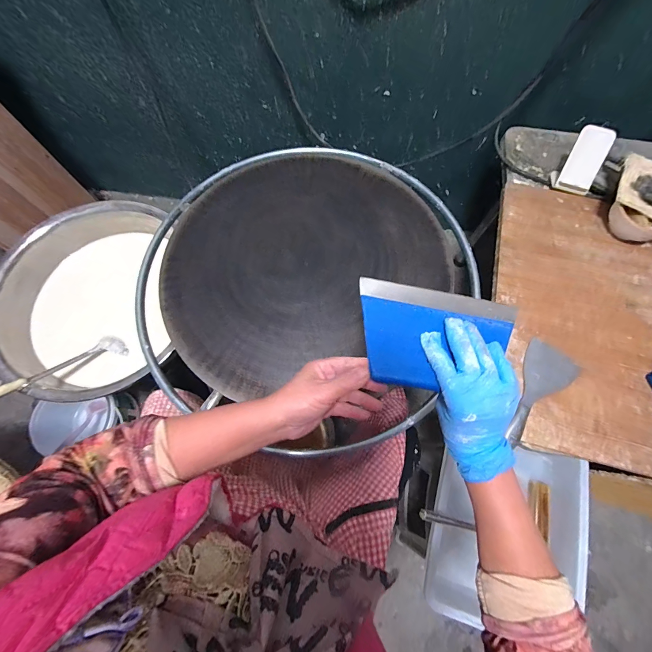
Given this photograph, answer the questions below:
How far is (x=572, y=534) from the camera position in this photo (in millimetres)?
607

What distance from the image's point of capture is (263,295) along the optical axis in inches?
23.28

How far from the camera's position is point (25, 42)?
0.78m

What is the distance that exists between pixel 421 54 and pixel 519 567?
39.08 inches

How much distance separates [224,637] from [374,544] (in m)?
0.35

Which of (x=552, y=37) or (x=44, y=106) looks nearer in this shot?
(x=552, y=37)

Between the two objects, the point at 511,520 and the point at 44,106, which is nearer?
the point at 511,520

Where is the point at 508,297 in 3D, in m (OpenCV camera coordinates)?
(0.365, -0.057, 0.616)

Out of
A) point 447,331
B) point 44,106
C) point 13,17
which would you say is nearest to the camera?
point 447,331

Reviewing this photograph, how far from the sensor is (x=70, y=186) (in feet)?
3.59

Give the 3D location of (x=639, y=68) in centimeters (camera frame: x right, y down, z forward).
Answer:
(72.2, -59.2, 70.8)

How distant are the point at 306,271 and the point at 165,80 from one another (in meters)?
0.77

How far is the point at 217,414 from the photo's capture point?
1.062ft

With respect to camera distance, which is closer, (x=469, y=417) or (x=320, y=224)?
(x=469, y=417)

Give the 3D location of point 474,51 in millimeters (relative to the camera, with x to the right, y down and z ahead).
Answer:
(345, -639, 714)

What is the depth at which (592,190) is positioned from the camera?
703 mm

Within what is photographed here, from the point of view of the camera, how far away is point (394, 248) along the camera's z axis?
63.1 centimetres

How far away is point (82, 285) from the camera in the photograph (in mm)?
951

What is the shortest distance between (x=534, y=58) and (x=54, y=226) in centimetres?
130.9

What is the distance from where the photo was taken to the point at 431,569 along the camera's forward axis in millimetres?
587

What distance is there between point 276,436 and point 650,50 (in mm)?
1108

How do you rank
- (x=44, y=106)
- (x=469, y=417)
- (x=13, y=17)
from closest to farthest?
(x=469, y=417)
(x=13, y=17)
(x=44, y=106)

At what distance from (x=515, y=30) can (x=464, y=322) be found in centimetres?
76.0
